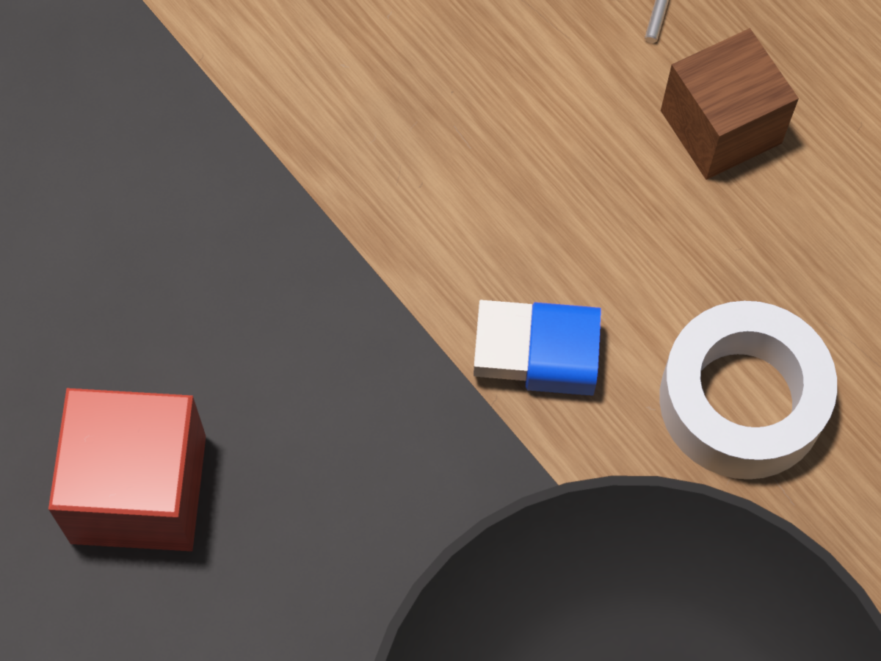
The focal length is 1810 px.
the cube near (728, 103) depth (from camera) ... 22.9in
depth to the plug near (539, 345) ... 22.2in
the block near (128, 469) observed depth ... 20.6in
